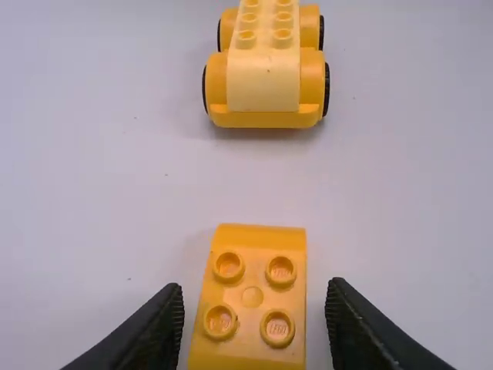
(1) Are my fingertips within 2 centimetres of the small yellow block @ (250,309)?
Solution: Yes.
